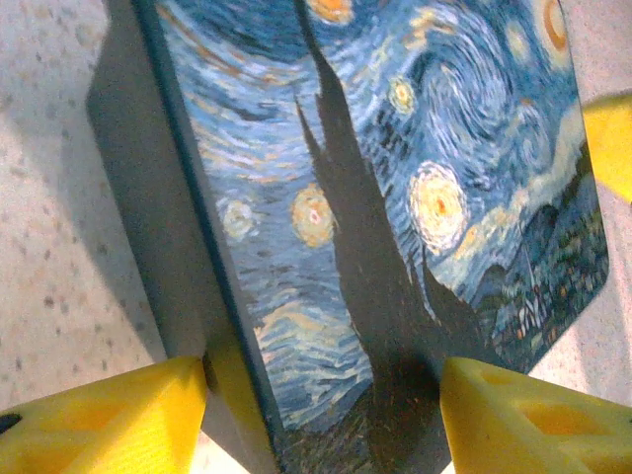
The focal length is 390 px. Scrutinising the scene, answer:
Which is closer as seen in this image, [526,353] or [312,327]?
[312,327]

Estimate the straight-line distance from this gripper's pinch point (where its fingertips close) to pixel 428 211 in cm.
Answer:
4.8

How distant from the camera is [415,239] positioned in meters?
0.09

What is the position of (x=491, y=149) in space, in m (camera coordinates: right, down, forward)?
(0.052, -0.026, 0.113)

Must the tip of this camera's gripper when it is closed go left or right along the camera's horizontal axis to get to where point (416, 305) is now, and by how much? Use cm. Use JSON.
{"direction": "right", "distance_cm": 2.2}

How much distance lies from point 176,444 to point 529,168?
129 mm

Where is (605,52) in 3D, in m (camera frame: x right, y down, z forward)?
(0.320, -0.203, 0.420)

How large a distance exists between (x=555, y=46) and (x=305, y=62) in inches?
4.92

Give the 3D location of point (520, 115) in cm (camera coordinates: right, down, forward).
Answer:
(6.8, -4.0, 12.6)

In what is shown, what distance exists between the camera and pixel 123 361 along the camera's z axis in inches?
4.68

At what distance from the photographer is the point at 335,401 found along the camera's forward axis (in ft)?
0.24

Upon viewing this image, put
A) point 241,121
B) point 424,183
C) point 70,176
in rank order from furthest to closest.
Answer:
point 70,176
point 424,183
point 241,121

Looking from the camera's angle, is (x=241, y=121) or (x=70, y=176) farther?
(x=70, y=176)

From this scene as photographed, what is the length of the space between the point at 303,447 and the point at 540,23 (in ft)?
0.53

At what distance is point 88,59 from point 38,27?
14 mm

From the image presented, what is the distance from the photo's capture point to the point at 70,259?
4.43 inches

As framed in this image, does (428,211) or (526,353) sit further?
(526,353)

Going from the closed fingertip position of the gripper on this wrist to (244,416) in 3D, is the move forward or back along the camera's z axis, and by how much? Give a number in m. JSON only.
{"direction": "back", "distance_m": 0.020}

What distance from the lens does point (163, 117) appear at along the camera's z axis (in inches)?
2.40

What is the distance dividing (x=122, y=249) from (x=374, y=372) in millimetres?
88

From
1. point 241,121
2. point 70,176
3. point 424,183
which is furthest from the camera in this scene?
point 70,176

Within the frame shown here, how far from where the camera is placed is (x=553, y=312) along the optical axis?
131 mm

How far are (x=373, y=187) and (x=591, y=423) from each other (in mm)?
57

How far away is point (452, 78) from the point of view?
0.10 meters

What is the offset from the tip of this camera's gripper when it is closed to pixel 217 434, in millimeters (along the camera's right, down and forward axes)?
(-26, 16, 4)

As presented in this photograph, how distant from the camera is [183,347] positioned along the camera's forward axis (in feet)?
0.33

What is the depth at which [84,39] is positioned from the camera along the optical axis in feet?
0.39
